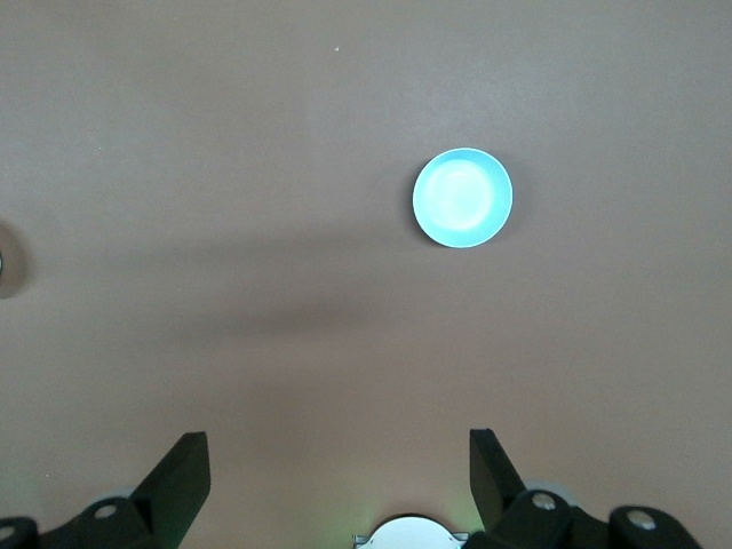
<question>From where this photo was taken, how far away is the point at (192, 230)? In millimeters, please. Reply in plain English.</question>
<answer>Its depth is about 604 millimetres.</answer>
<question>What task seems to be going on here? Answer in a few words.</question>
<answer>Possibly reaching for the light blue dish</answer>
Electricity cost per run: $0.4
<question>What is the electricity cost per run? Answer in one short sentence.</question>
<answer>The electricity cost per run is $0.4.</answer>
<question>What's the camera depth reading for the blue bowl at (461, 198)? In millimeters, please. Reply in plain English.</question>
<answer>569 millimetres from the camera.</answer>
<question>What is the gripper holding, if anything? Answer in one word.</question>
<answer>Nothing</answer>
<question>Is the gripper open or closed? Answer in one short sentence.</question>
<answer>The gripper is open.</answer>
